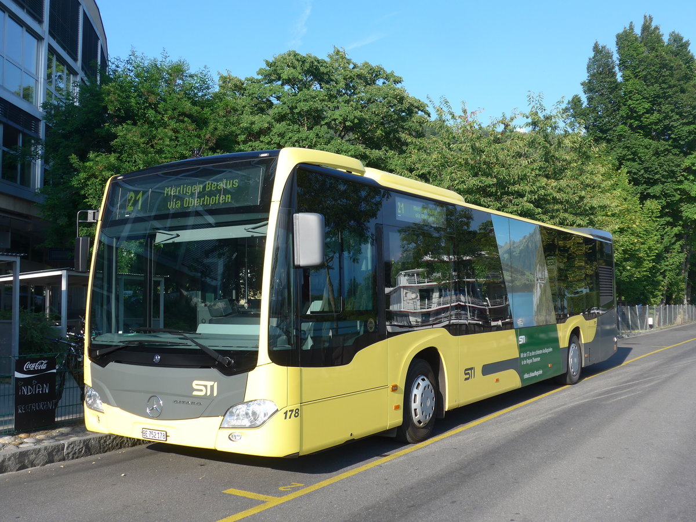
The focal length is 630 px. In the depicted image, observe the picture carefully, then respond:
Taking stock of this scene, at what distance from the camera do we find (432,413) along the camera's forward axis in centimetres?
803

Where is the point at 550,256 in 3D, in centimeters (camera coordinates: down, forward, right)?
(-8, 1225, 394)

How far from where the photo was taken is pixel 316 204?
622 cm

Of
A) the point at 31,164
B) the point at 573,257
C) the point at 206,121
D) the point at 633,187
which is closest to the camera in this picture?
the point at 573,257

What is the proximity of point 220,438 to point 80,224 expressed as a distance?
1513 centimetres

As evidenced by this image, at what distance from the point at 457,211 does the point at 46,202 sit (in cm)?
1540

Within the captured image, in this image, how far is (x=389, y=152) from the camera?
96.4 ft

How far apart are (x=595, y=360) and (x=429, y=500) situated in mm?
10759

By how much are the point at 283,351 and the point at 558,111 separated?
61.7 ft

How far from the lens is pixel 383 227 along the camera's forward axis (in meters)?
7.33

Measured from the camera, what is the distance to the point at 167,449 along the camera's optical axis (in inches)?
299

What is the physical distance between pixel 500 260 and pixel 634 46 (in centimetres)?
4353

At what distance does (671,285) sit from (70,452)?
56963 millimetres

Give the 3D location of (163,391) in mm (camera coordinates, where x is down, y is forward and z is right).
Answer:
(1240, 5973, -1746)

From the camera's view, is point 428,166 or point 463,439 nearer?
point 463,439

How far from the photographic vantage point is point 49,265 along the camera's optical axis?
31.2m

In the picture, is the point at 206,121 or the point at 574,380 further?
the point at 206,121

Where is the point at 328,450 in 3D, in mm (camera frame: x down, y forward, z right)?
(2273, 7539, -233)

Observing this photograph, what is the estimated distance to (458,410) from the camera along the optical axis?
1052cm

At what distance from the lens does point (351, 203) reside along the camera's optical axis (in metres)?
6.79

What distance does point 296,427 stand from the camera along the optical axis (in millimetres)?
5684

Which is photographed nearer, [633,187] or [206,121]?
[206,121]

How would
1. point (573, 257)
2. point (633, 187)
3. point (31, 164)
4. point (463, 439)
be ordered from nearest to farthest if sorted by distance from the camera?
point (463, 439)
point (573, 257)
point (31, 164)
point (633, 187)
